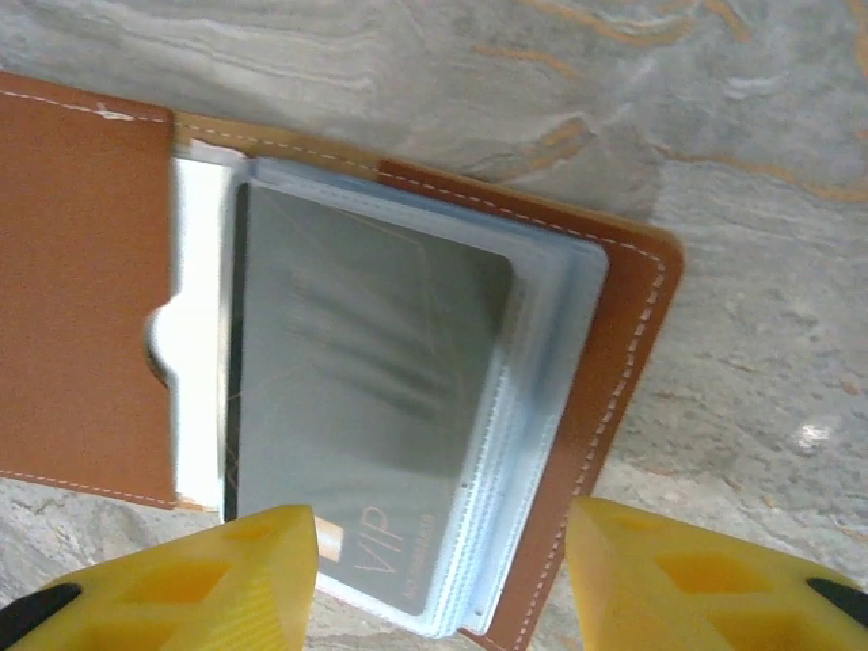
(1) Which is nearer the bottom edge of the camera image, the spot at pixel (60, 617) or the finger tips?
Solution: the spot at pixel (60, 617)
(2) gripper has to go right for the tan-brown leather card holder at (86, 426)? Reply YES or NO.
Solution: NO
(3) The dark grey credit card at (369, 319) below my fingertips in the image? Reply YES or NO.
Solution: NO
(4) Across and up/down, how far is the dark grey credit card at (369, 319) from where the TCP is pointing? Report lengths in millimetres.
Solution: left by 13, up by 31
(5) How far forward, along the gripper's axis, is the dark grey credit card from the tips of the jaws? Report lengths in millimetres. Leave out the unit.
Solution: 20
